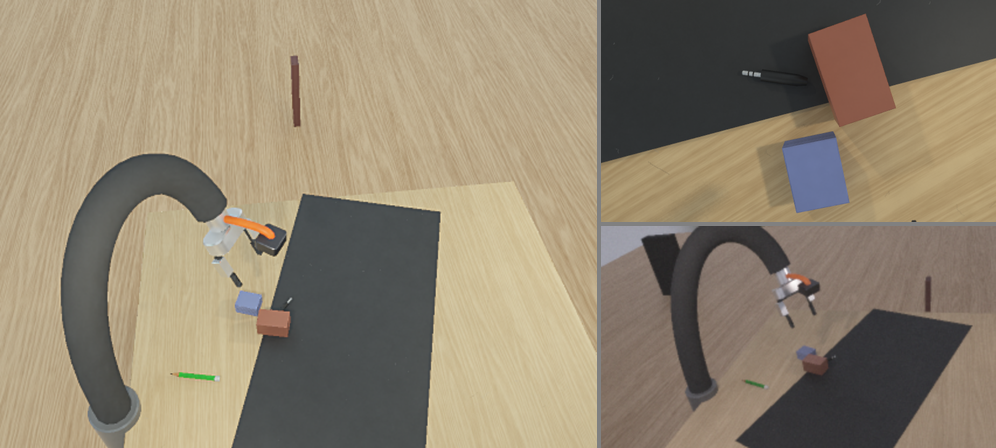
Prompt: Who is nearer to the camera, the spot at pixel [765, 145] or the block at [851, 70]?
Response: the block at [851, 70]

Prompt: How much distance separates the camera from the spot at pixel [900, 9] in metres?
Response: roughly 0.219 meters

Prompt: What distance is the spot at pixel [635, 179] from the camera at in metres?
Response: roughly 0.239 meters

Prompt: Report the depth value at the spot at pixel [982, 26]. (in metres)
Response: roughly 0.218 meters

